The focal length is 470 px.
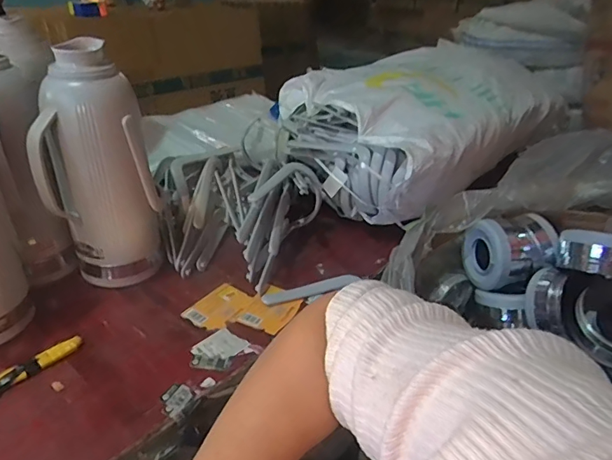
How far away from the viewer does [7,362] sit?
62.3cm

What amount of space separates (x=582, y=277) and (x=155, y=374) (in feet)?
2.211

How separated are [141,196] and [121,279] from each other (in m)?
0.153

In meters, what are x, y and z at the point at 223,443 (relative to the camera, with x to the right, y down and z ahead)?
(-0.058, 0.149, 0.328)

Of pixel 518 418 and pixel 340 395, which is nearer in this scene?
pixel 518 418

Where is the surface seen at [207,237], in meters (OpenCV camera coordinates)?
(-0.177, 0.014, 0.840)

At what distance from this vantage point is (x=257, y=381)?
14.23 inches

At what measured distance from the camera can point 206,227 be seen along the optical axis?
0.844 meters

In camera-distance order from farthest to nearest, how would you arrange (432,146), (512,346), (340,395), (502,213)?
(502,213), (432,146), (340,395), (512,346)

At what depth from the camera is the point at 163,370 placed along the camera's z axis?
2.028ft

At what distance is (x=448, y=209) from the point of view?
894 millimetres

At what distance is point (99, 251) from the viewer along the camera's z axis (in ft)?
2.353

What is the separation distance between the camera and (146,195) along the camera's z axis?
0.725 m

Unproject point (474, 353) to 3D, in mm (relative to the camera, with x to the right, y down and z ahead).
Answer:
(91, 67, 253)

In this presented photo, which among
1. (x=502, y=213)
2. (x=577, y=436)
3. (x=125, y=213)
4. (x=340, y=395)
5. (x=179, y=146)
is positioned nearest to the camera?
(x=577, y=436)

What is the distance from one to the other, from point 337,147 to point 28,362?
611 mm

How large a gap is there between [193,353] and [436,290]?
20.09 inches

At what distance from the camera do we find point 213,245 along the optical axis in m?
0.848

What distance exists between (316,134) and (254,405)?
0.663m

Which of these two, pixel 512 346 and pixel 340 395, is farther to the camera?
pixel 340 395

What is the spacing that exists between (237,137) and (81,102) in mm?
745

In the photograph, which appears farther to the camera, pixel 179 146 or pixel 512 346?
pixel 179 146

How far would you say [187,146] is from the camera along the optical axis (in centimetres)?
116.5
